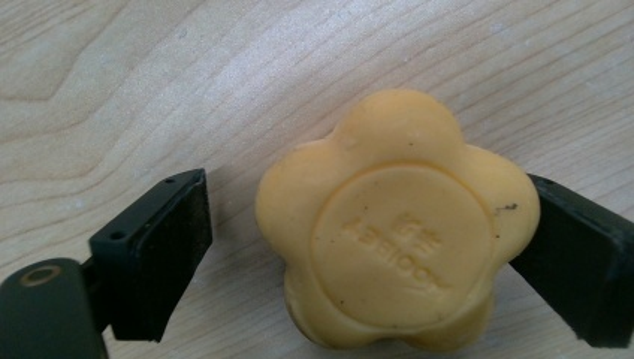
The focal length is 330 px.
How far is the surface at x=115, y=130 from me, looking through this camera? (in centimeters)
Depth: 9.9 cm.
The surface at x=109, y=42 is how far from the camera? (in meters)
Roughly 0.093 m.
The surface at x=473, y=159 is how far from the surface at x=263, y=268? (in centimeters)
My estimate is 7.2 cm.
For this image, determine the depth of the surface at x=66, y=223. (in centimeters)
It's 10.6 cm away.
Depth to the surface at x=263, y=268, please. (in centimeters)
It's roughly 10.6 cm from the lens.
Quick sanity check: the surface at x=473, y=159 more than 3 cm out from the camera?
Yes
